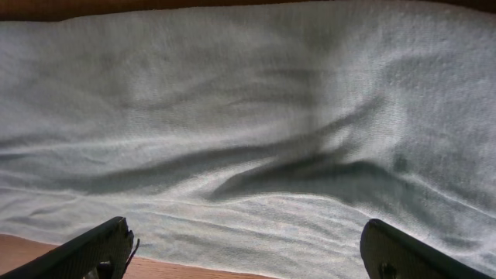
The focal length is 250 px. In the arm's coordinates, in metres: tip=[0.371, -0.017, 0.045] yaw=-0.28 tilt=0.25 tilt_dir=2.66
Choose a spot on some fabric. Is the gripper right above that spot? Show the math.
Fabric: at (253, 126)
Where the gripper would land: (269, 165)
Offset right in the picture ≈ -0.010 m
Offset up in the picture ≈ 0.022 m
Picture right, in the arm's axes = (cos(yaw), sin(yaw)) = (cos(-0.28), sin(-0.28)) = (0.961, -0.276)
Picture up, in the arm's axes = (-sin(yaw), cos(yaw)) = (0.276, 0.961)
Move = offset right * picture right + offset up * picture up = -0.010 * (0.961, -0.276) + 0.022 * (0.276, 0.961) = (-0.004, 0.024) m
Goal = tip + move = (0.371, -0.017) + (-0.004, 0.024) = (0.367, 0.007) m
Distance to move = sqrt((-0.004)^2 + 0.024^2) = 0.024 m
Lined up (within 0.02 m)? 0.024 >= 0.02, so no
